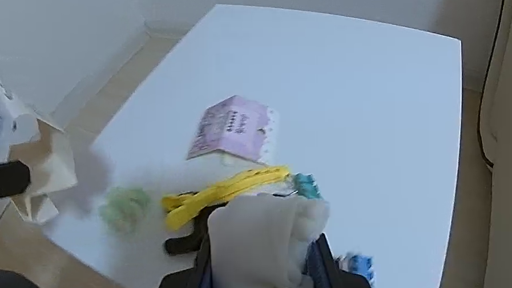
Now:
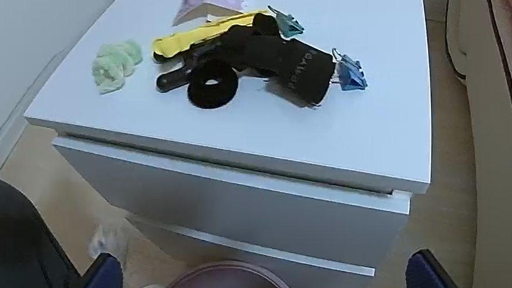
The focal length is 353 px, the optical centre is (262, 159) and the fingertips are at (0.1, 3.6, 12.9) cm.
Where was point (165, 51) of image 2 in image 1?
[171, 225]
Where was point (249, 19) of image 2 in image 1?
[265, 184]
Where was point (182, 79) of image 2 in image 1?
[190, 248]
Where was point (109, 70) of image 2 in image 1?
[116, 222]
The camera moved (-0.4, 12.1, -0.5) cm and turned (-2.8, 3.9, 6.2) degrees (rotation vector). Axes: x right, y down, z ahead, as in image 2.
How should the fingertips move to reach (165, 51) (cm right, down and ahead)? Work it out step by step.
Same point in image 1: (171, 225)
Lens distortion: small
Corrected for the turn = (171, 225) rotated by (2.8, -3.9, -6.2) degrees = (153, 219)
Disparity in y = 219 - 51 = 168 px
Pixels from centre = 219 - 159 = 60 px
Depth = (focal length * move down - pixels from centre * move ahead) / disparity = (353 * 12.1 - 60 * (-0.5)) / 168 = (4271.3 - (-30)) / 168 = 4301.3 / 168 = 25.6 cm
Right of the camera ~ -7.5 cm
Down from the camera ~ -8.4 cm
From the fingertips = (right, down, depth) - fingertips = (-7.5, -8.4, 25.6) - (0.1, 3.6, 12.9) = (-7.6, -12.0, 12.7) cm
Between the fingers? no
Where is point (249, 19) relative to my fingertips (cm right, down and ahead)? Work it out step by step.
Same point in image 1: (265, 184)
Lens distortion: small
Corrected for the turn = (265, 184) rotated by (2.8, -3.9, -6.2) degrees = (243, 168)
Disparity in y = 168 - 19 = 149 px
Pixels from centre = 168 - 159 = 9 px
Depth = (focal length * move down - pixels from centre * move ahead) / disparity = (353 * 12.1 - 9 * (-0.5)) / 149 = (4271.3 - (-4.5)) / 149 = 4275.8 / 149 = 28.7 cm
Right of the camera ~ -1.1 cm
Down from the camera ~ -12.1 cm
From the fingertips = (right, down, depth) - fingertips = (-1.1, -12.1, 28.7) - (0.1, 3.6, 12.9) = (-1.2, -15.7, 15.8) cm
Between the fingers? no
